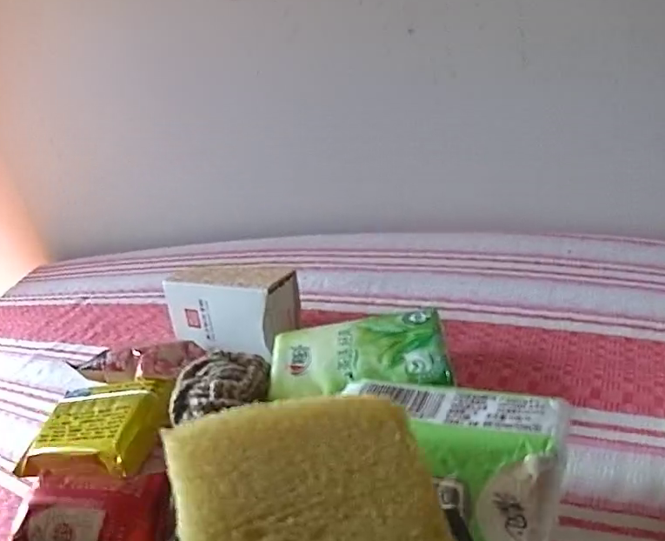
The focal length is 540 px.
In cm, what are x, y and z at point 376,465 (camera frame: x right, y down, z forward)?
(0.9, 3.7, 9.6)

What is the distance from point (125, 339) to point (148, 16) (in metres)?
0.256

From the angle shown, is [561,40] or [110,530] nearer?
[110,530]

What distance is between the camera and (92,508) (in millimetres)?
165

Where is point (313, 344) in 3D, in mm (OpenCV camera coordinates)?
(-8, 31, 219)

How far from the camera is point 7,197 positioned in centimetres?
56.6

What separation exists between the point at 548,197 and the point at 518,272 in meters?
0.069

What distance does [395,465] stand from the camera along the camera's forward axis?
0.096 metres

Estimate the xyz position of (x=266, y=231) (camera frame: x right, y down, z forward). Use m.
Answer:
(-0.054, -0.033, 0.437)

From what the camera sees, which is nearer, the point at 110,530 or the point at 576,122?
the point at 110,530

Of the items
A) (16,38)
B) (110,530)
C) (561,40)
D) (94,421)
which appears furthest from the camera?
(16,38)

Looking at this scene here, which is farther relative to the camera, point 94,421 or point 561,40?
point 561,40

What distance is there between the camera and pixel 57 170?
0.504 m

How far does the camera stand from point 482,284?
28.9 cm

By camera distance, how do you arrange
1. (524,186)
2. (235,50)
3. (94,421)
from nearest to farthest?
(94,421)
(524,186)
(235,50)

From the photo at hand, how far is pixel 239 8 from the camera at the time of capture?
0.345 metres

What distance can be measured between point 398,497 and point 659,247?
280 millimetres

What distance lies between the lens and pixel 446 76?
31.7 cm

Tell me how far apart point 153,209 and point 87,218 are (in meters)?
0.101

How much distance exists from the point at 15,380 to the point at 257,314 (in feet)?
0.698

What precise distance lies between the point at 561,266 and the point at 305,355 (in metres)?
0.166

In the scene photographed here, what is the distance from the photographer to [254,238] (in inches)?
17.13

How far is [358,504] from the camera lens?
8.9cm
